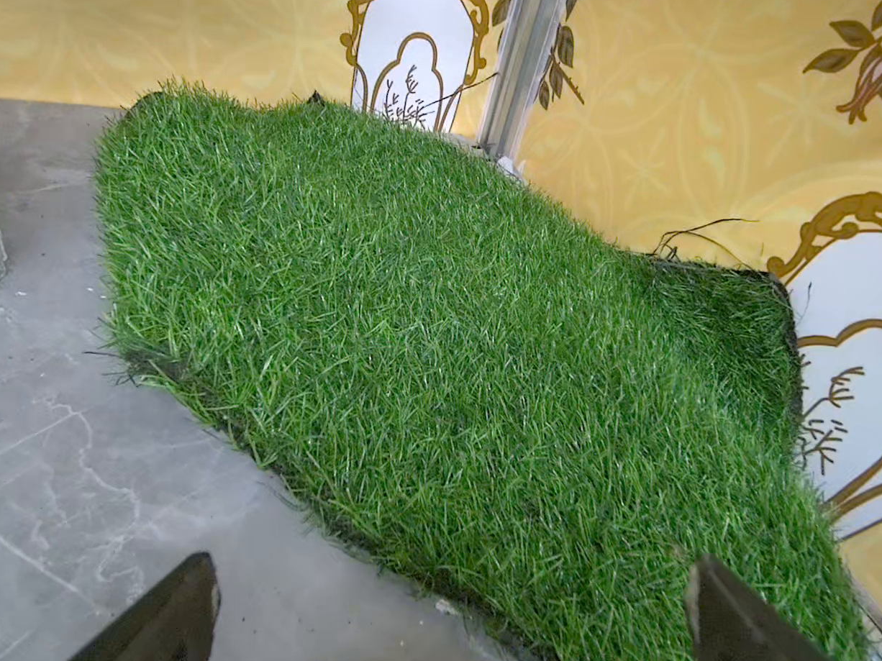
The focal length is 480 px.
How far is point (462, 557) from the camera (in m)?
0.193
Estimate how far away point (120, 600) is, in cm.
16.7
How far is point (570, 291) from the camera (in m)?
0.341
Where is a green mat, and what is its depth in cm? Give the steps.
Pixel: (449, 354)
Edge pixels: (116, 119), (856, 606)
Span in pixels = √((856 - 116)² + (606 - 119)²) = 886 px
Real span ≈ 47.2 cm
Depth = focal length · real span / span in pixels = 480 · 47.2 / 886 = 25.6 cm
